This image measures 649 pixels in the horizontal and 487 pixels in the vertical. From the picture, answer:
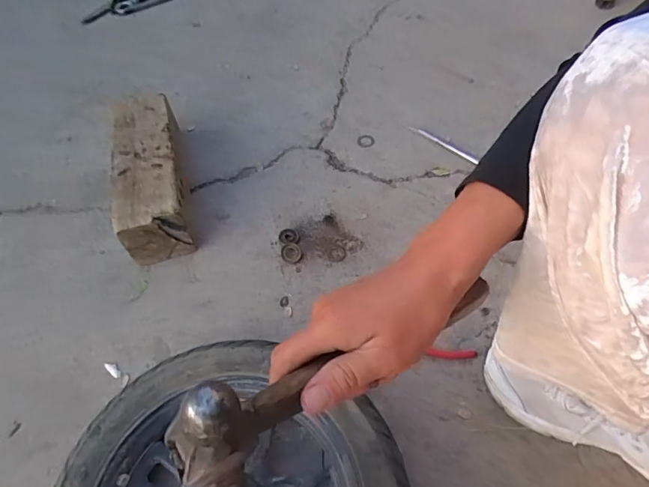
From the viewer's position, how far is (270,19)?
97.2 centimetres

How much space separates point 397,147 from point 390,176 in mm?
65

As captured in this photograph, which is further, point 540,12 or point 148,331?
point 540,12

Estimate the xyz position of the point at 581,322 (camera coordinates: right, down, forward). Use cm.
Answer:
(15.6, 4.8, 28.5)

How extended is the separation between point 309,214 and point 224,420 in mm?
500

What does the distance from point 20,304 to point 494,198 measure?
618 mm

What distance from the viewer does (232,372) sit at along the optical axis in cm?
51.9

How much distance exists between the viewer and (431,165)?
0.756 metres

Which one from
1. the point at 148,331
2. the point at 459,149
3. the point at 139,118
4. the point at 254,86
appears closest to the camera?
the point at 148,331

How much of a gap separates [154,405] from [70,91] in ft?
1.977

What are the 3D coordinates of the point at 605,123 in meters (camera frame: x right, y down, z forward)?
(0.132, -0.056, 0.221)

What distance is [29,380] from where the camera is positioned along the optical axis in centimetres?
58.5

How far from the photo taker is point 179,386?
0.509 meters

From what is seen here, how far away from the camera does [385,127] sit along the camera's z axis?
81.1 cm

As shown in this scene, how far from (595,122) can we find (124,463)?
0.515 meters

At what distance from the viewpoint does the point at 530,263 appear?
35.5cm

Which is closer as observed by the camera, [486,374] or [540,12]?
[486,374]

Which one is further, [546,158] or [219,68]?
[219,68]

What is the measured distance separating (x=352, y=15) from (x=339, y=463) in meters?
0.855

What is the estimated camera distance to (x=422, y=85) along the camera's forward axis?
0.871m

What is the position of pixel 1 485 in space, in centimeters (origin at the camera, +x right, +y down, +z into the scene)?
(-35.8, 26.8, 52.2)

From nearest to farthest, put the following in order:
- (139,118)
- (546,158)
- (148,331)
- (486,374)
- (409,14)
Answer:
(546,158), (486,374), (148,331), (139,118), (409,14)

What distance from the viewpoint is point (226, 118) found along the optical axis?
81.8 centimetres
